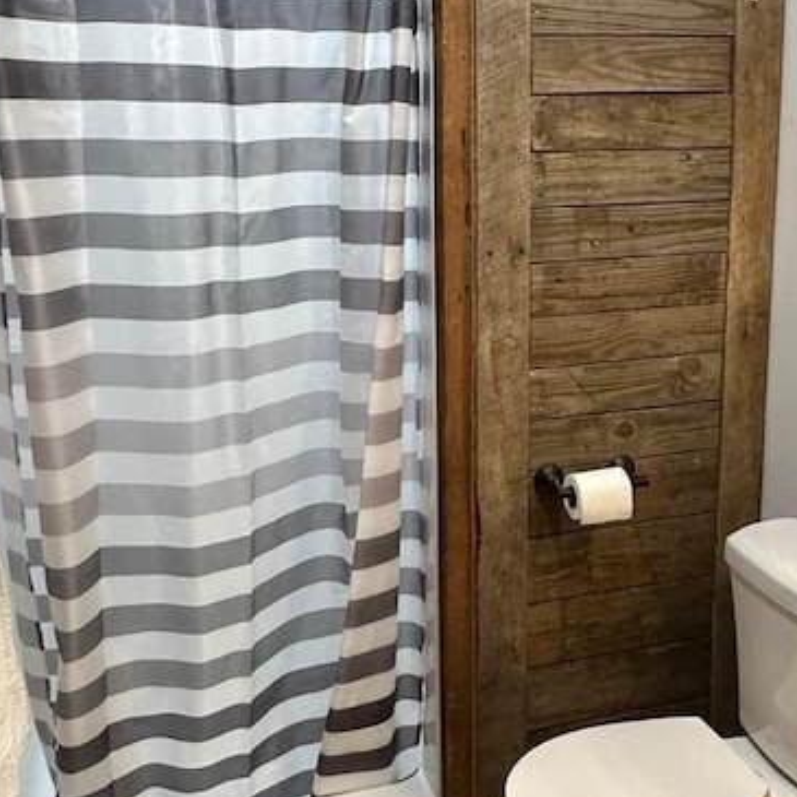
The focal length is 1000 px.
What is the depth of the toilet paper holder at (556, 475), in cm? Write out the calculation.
Opposite edges: (533, 486), (648, 477)
Real size: about 21.6 cm
Apparent size = sqrt((648 - 533)^2 + (486 - 477)^2) = 115 px
Depth = focal length * real size / apparent size = 1000 * 21.6 / 115 = 187.8 cm
